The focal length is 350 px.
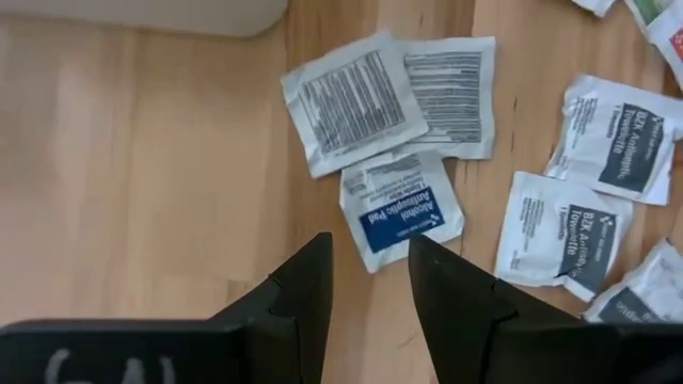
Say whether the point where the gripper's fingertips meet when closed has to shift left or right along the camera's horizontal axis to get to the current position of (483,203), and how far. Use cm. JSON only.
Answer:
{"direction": "right", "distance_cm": 5.4}

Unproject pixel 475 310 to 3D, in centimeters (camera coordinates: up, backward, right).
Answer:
(-2.2, -6.5, 2.5)

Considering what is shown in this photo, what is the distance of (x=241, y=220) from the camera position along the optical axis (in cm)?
16.2

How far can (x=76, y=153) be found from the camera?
0.543 ft

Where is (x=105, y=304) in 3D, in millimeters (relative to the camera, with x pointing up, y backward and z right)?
(-53, -164, -115)

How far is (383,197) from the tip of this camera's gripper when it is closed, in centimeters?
5.0

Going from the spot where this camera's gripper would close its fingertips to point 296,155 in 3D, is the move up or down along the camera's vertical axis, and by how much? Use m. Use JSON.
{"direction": "up", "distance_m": 0.038}

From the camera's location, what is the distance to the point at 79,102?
165mm

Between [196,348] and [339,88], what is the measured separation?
0.140 m

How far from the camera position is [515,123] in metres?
0.157

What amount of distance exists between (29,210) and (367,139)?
0.548 ft

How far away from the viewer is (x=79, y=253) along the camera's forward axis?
0.165 metres

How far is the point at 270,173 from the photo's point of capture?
0.162m

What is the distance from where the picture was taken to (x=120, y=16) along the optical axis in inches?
6.19

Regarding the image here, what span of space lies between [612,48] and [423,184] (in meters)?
0.106

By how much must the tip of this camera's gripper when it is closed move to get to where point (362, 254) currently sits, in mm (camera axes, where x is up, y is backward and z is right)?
(-8, -47, -2)

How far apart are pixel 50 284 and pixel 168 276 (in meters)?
0.058

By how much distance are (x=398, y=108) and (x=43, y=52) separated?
17.3cm

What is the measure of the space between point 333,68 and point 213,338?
0.144m

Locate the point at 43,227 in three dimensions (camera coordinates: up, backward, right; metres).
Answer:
(-0.016, -0.166, -0.146)

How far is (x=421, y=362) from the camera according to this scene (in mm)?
158

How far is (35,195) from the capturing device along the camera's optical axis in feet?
0.545
